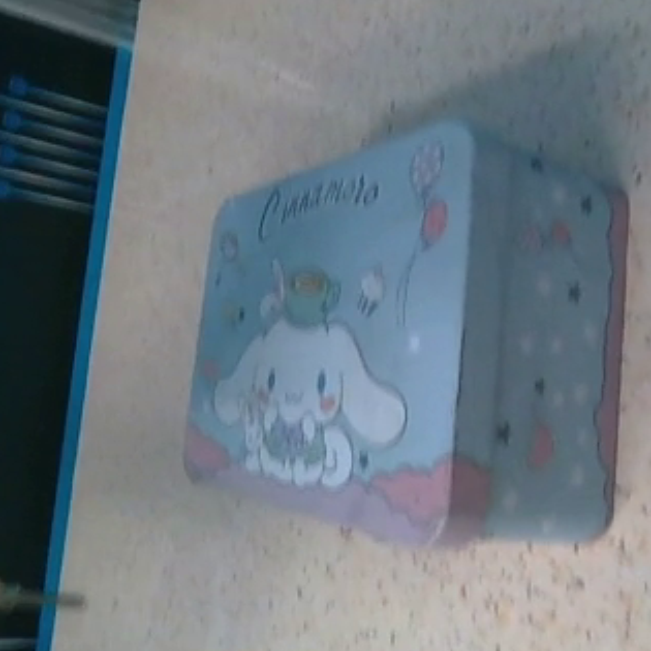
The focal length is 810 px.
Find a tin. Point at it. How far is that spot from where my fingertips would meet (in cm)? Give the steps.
Where the fingertips would meet: at (302, 577), depth ≈ 9.3 cm
Tin: at (391, 342), depth ≈ 25.2 cm
Forward = object depth - fingertip depth = 25.2 - 9.3 = 15.9 cm
Right of the fingertips ≈ 3.0 cm
Down from the fingertips ≈ -1.4 cm
Total distance = √(forward² + right² + down²) = √(15.9² + 3.0² + (-1.4)²) = 16.2 cm
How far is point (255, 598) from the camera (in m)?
0.431
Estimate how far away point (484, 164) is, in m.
0.239
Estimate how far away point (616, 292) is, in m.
0.268
